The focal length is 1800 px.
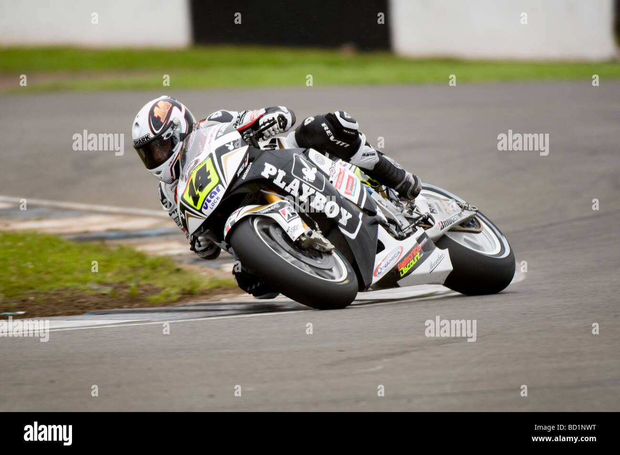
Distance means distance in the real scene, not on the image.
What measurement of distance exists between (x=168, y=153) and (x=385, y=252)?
5.15 ft

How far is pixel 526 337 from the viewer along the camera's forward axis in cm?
965

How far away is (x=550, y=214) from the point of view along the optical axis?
18.8 m

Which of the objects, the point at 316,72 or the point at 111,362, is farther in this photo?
the point at 316,72

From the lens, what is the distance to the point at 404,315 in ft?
36.8

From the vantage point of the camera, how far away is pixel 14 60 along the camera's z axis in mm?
49219

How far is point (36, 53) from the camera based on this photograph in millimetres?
50062

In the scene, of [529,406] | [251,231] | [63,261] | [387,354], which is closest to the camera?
[529,406]

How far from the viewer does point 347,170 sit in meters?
12.4

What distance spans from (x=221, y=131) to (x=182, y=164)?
1.11 feet

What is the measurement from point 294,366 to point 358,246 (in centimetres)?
292

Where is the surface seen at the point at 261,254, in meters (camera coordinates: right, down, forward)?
(-0.29, 0.16, 10.63)

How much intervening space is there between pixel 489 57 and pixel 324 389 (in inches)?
1644

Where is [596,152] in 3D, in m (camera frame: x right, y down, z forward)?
(3.83, -1.00, 24.06)

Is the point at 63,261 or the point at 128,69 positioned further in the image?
the point at 128,69

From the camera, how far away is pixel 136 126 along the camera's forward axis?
1167cm

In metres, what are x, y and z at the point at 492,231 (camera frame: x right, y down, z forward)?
(1.35, 0.03, 13.29)

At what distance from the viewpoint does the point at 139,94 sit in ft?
124

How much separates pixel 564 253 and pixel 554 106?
1590 cm

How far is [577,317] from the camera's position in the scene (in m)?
10.6

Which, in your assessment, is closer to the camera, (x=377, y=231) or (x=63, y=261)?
(x=377, y=231)

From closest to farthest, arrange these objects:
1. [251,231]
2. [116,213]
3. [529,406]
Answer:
[529,406] < [251,231] < [116,213]

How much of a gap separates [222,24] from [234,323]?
40.5 metres
